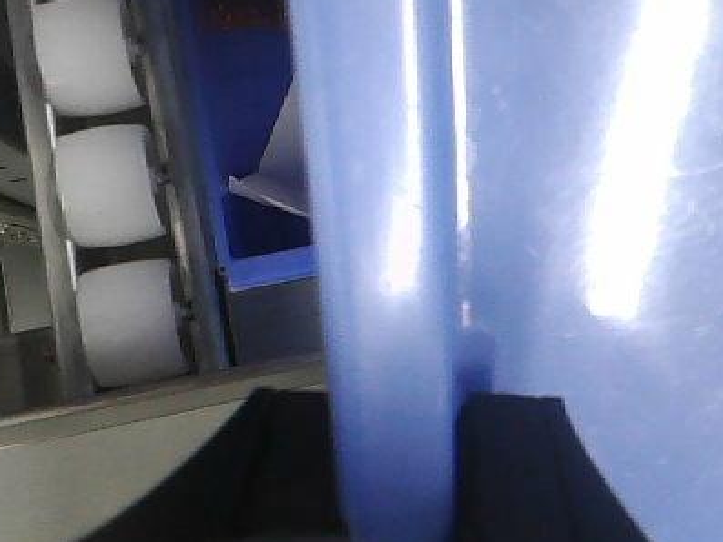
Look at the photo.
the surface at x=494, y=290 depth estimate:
5.3 in.
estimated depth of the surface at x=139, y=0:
10.1 in.
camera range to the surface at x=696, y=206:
5.3 in.
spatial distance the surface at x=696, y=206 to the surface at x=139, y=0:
7.1 in.
